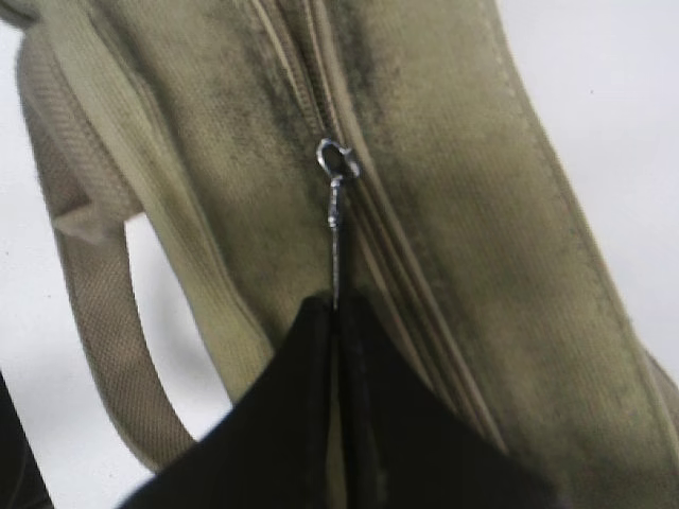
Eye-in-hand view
- How much further from the camera does the spot at [381, 332] appear to be than the spot at [408, 422]? Roughly is fine.
- about 0.03 m
- Judge whether the spot at [51, 438] lies more than 0.5 m away from the camera. Answer yes or no.
- no
- Which one is more in the foreground, the spot at [36, 425] or the spot at [203, 456]?
- the spot at [203, 456]
- If you stretched a string from the spot at [381, 332] straight to the spot at [27, 463], how long would it be? Roughly is fine.
- about 0.27 m
- Give me the depth of the spot at [456, 434]. Roughly is fine.
- about 0.07 m
- camera to the spot at [27, 463] distance pls
Roughly is fine.
- about 0.28 m
